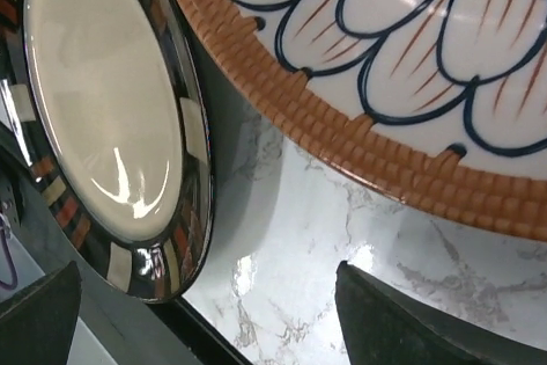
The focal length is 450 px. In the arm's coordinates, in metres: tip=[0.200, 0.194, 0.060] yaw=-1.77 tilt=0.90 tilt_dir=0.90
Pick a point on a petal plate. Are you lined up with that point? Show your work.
Petal plate: pixel (400, 50)
Where the gripper would land if lowered straight down: (303, 223)
Offset right in the image ≈ 0.039 m
Offset up in the image ≈ 0.072 m
Image right, in the arm's axes = (cos(yaw), sin(yaw)) = (cos(-1.77), sin(-1.77)) = (-0.198, -0.980)
Image up, in the arm's axes = (-sin(yaw), cos(yaw)) = (0.980, -0.198)
Move = offset right × image right + offset up × image up = 0.039 × (-0.198, -0.980) + 0.072 × (0.980, -0.198) = (0.063, -0.052) m
Goal = tip + move = (0.200, 0.194) + (0.063, -0.052) = (0.263, 0.142) m
Distance to move = √(0.063² + (-0.052)²) = 0.082 m
Lined up (within 0.02 m)? 0.082 ≥ 0.02, so no
